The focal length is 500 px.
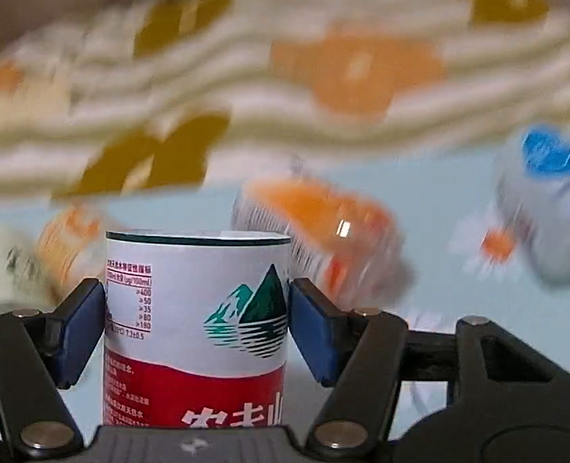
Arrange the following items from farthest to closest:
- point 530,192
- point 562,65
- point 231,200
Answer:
point 562,65 > point 231,200 > point 530,192

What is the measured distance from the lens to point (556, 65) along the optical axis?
0.65m

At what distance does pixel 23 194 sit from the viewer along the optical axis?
74.7 centimetres

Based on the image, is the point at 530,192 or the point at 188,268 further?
the point at 530,192

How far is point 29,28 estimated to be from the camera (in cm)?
132.7

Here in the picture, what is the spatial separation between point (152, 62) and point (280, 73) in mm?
347

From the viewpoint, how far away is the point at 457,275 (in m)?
0.29

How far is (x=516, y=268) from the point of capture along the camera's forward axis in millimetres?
285

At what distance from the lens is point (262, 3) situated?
95.6 centimetres

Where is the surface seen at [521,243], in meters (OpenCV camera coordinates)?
(0.150, 0.011, 0.292)

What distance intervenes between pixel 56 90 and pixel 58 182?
1.127 feet

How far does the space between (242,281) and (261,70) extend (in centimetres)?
70.8

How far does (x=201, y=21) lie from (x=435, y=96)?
1.834ft

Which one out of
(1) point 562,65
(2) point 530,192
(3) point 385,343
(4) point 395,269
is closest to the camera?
(3) point 385,343

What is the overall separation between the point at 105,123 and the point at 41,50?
0.50m

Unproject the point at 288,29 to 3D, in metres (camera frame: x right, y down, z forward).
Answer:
(0.015, -0.370, 0.871)

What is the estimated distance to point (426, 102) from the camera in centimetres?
68.4

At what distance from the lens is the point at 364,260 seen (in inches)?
10.26

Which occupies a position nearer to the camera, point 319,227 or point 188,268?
point 188,268

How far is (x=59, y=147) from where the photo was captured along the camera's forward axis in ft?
2.72

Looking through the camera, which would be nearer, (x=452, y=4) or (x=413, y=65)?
(x=413, y=65)

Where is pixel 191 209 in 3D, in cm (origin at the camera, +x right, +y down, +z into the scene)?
(-6.9, -1.6, 36.6)

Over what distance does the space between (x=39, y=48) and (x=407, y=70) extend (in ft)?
3.12
